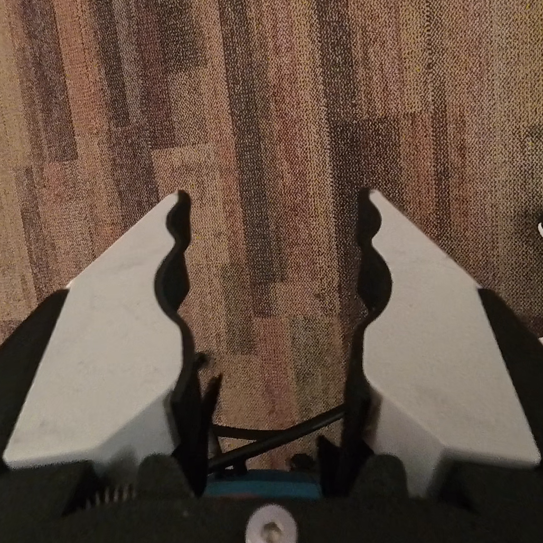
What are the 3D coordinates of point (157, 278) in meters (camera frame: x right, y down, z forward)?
(-0.025, 0.001, 0.095)

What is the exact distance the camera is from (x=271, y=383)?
1.267 m

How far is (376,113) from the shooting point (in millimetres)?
1009

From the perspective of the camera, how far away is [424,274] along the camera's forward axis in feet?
0.311

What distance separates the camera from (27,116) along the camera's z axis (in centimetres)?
128.2

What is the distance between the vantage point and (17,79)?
4.137ft

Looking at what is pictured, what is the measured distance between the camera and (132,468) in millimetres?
69

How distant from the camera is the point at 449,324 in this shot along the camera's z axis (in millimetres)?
83

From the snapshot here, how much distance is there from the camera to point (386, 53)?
3.180ft

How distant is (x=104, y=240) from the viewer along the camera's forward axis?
1.310 meters
